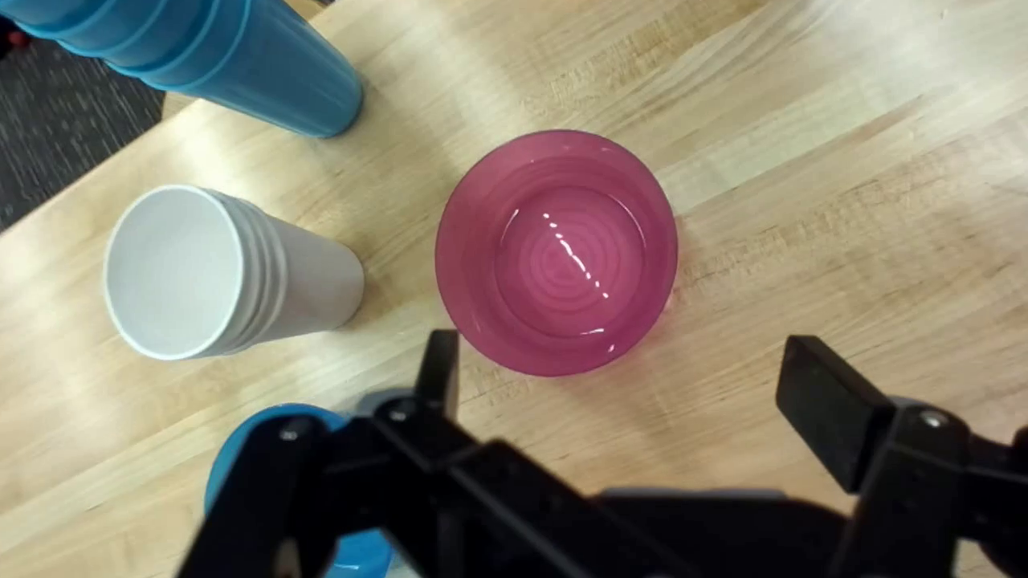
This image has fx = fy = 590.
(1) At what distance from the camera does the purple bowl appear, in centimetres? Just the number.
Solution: 32.2
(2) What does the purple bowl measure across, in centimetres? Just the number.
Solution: 11.9
